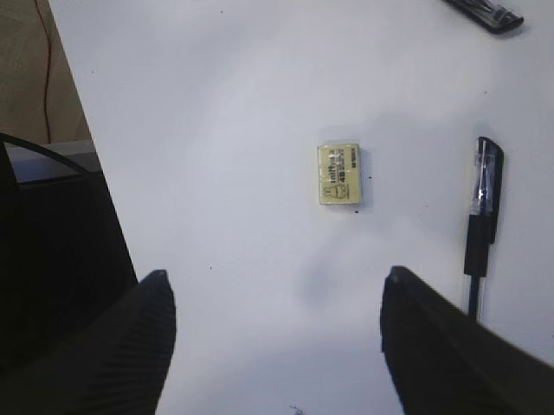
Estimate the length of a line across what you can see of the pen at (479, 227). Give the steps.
Real size ≈ 1.3 cm
Opposite edges: (468, 226), (496, 230)
Apparent size = √((496 − 468)² + (230 − 226)²) = 28 px
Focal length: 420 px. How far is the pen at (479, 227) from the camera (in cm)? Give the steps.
Distance from the camera = focal length × real size / apparent size = 420 × 1.3 / 28 = 19.5 cm
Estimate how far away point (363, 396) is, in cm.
22.7
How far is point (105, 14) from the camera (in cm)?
28.6
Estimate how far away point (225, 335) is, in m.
0.251
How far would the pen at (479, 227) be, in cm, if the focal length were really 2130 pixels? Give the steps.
Distance from the camera = focal length × real size / apparent size = 2130 × 1.3 / 28 = 98.9 cm
